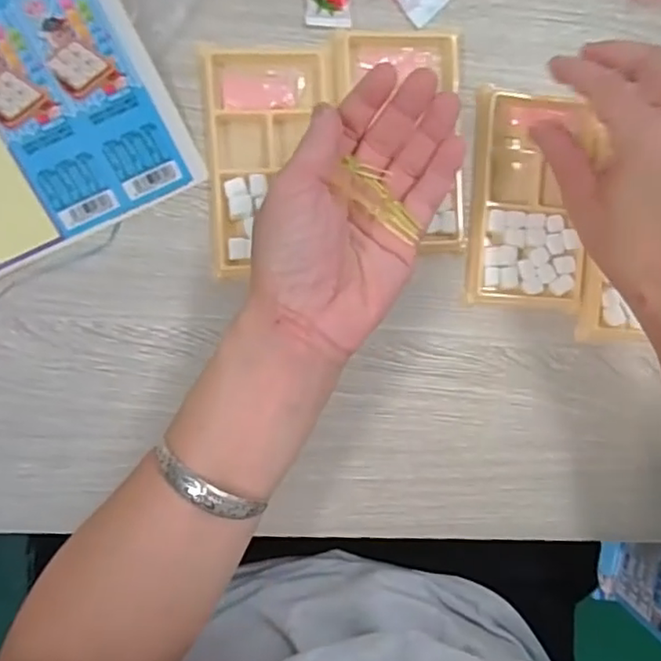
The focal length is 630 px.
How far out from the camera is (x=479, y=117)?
39.0cm

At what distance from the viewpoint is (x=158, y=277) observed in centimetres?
38.9

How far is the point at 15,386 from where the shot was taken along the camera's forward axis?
15.14 inches

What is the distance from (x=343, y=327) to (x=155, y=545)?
0.13m

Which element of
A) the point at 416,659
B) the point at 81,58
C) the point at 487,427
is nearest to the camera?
the point at 416,659

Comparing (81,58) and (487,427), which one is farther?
(487,427)

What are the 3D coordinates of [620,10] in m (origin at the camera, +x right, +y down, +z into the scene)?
(0.188, -0.207, 0.395)

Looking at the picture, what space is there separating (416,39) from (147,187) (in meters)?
0.19

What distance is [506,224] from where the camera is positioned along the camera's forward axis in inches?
15.35

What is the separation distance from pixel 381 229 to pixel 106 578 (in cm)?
20.7

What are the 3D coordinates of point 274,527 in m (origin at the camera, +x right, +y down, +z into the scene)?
(-0.035, 0.123, 0.394)

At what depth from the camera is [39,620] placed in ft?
0.97

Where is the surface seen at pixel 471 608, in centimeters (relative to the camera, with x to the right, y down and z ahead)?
(9.5, 18.8, 41.6)

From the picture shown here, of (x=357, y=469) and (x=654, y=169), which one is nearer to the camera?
(x=654, y=169)

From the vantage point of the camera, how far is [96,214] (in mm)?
384

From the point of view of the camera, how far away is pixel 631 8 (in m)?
0.40

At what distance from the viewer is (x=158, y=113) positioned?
1.234 ft

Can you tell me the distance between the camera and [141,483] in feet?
0.98

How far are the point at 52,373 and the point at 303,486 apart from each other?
163 millimetres

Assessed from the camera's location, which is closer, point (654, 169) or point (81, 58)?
point (654, 169)

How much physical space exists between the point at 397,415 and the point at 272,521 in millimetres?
103

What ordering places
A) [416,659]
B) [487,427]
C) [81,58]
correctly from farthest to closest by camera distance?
[487,427]
[81,58]
[416,659]

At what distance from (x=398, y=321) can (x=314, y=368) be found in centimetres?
12.7
